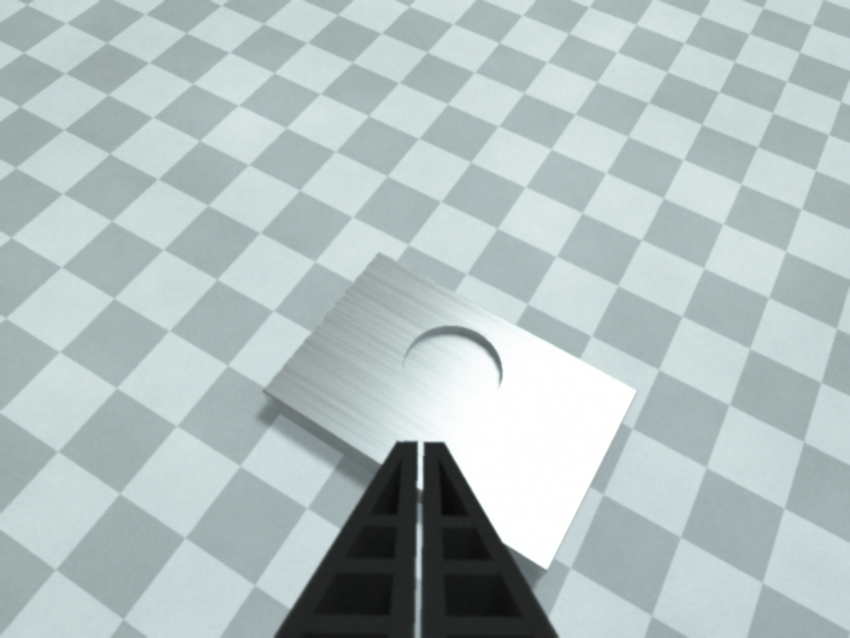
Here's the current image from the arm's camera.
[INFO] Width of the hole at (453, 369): 2.6 centimetres
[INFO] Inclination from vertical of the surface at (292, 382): 90°
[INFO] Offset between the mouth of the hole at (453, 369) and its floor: 0.4 centimetres
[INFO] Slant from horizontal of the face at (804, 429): 0°
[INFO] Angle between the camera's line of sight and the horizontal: 59°
